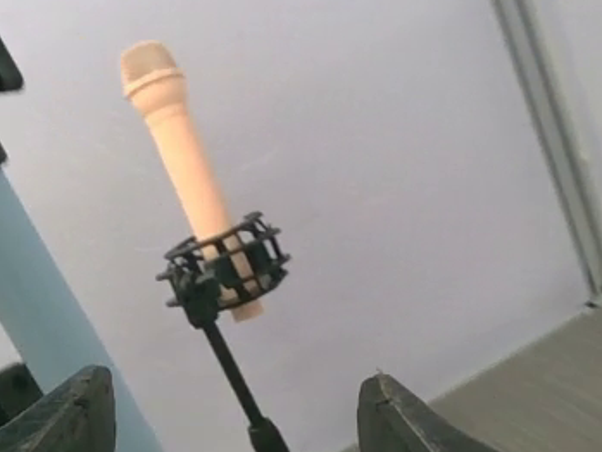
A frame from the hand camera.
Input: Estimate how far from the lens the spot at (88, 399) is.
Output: Maybe 12 centimetres.
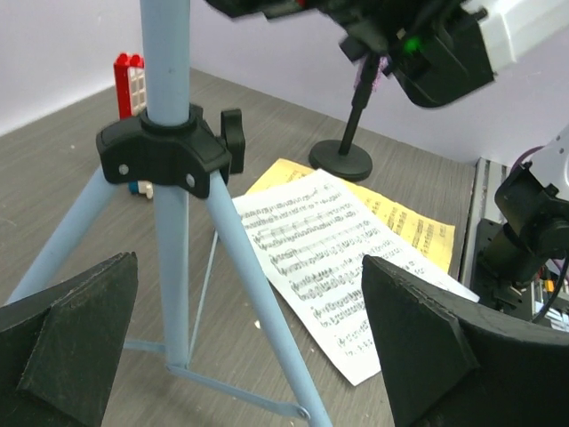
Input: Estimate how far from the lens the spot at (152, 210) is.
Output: Maybe 51 centimetres.
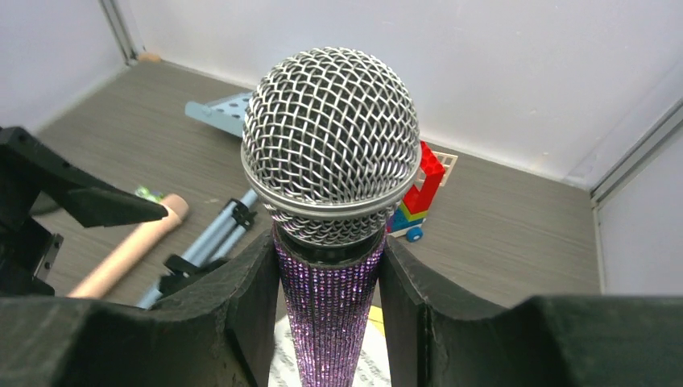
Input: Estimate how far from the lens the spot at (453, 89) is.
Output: Maybe 69 centimetres.
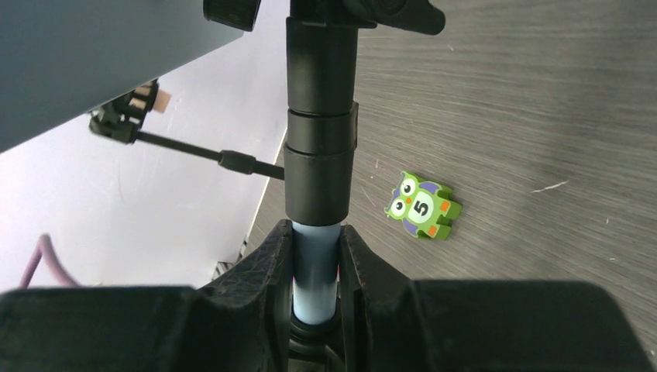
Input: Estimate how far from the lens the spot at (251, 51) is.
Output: Maybe 59 centimetres.
